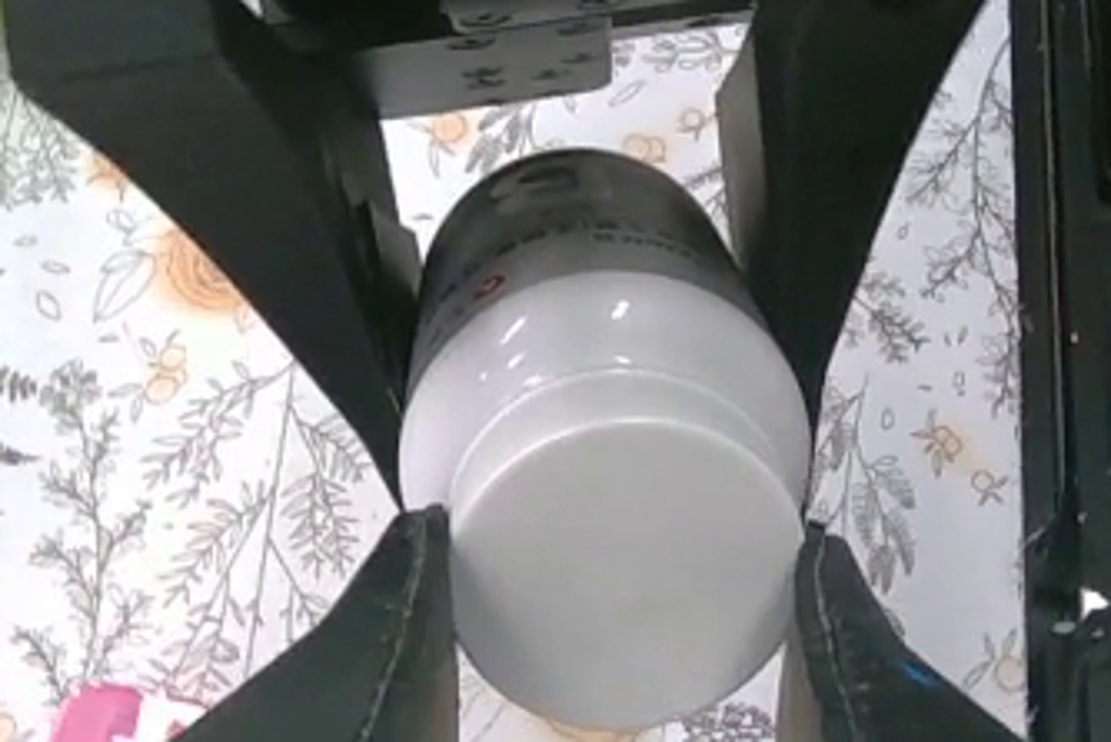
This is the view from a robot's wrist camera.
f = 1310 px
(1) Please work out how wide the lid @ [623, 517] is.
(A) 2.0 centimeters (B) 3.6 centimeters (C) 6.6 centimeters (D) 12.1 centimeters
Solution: (B)
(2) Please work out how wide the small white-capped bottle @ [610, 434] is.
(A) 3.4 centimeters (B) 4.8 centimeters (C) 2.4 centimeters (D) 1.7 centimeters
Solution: (B)
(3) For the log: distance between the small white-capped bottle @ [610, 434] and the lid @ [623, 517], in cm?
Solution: 0.9 centimeters
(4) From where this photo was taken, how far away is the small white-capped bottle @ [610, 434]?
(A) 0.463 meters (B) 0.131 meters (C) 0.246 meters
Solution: (B)
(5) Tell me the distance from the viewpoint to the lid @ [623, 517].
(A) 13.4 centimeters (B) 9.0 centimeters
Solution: (A)
